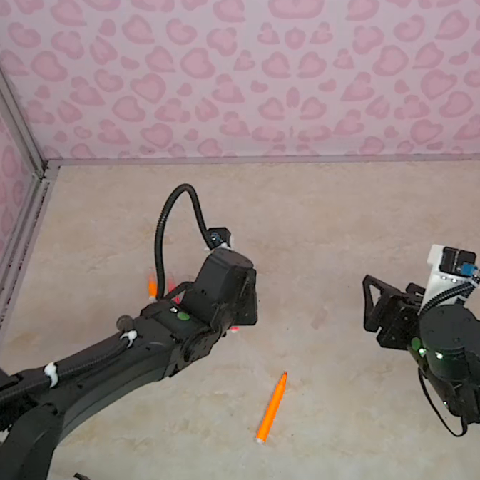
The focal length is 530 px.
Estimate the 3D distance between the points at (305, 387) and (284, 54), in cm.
63.0
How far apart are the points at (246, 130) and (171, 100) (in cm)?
17.9
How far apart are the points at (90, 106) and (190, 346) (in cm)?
70.7
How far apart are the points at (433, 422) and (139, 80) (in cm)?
84.2
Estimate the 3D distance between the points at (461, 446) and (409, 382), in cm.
12.0
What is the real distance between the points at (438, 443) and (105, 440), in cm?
52.5
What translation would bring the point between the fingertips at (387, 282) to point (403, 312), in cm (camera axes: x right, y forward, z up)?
-0.6, -10.8, -2.0
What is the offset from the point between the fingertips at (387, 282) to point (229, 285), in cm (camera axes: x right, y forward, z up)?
-21.5, -5.7, 0.5
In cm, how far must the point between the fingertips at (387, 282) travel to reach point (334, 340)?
25.6
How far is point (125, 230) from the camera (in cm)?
111.4
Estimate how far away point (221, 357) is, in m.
0.931
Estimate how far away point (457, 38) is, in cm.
103.2
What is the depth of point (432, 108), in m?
1.164
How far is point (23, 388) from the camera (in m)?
0.463
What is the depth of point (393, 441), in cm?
84.1
